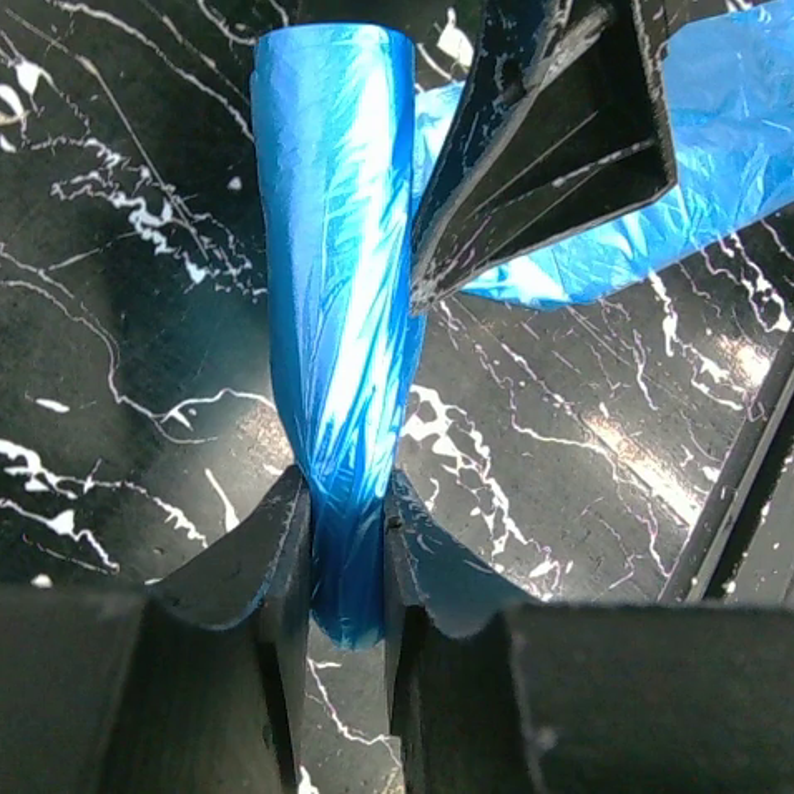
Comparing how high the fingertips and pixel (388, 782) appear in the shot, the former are higher.
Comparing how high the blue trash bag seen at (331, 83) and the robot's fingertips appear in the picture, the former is higher.
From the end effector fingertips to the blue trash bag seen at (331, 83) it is 8.3 centimeters.
